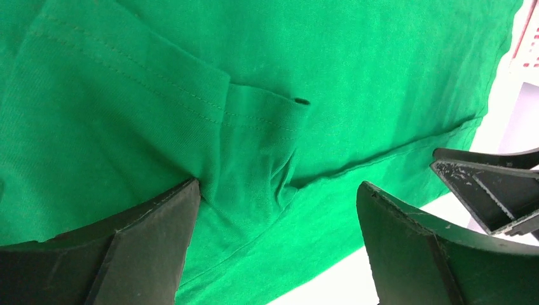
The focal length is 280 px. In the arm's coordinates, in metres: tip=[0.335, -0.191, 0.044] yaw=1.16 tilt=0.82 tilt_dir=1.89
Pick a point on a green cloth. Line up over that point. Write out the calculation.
Green cloth: pixel (152, 87)
Where the gripper would land: (249, 173)
Gap right in the picture ≈ -0.048 m
Gap up in the picture ≈ 0.055 m
Picture right, in the arm's axes = (cos(yaw), sin(yaw)) = (cos(1.16), sin(1.16)) = (0.399, 0.917)
Picture up, in the arm's axes = (-sin(yaw), cos(yaw)) = (-0.917, 0.399)
Move = gap right · picture right + gap up · picture up = -0.048 · (0.399, 0.917) + 0.055 · (-0.917, 0.399) = (-0.070, -0.022) m
Goal = tip + move = (0.335, -0.191) + (-0.070, -0.022) = (0.265, -0.213) m
Distance to move = √((-0.070)² + (-0.022)²) = 0.073 m
Lined up to begin with (within 0.02 m)? 0.073 ≥ 0.02, so no
